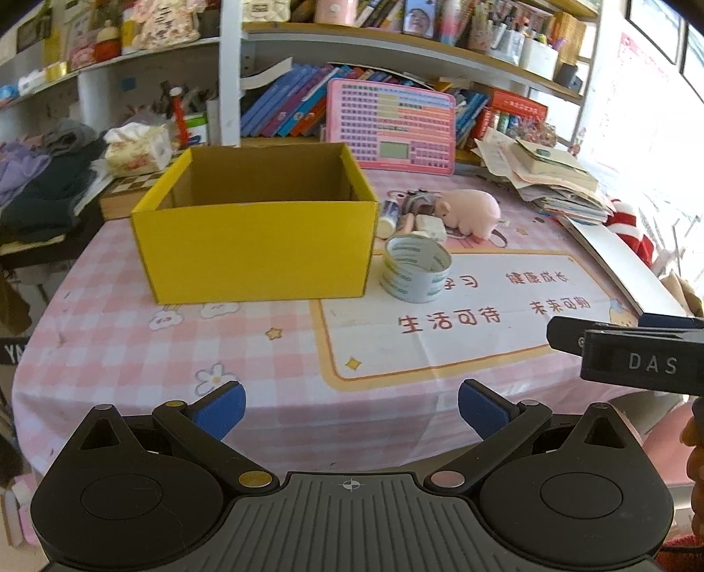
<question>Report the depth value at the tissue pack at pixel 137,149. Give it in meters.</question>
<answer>0.446 m</answer>
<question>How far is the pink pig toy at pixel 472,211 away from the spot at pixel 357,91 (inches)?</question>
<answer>15.9 in</answer>
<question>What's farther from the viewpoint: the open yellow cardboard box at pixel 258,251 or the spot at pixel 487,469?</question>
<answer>the open yellow cardboard box at pixel 258,251</answer>
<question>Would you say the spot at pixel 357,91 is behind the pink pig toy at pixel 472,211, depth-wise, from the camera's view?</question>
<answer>yes</answer>
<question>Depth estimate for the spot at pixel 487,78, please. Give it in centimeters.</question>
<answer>80.1 cm</answer>
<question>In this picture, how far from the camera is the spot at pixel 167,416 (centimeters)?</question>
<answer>8.4 cm</answer>
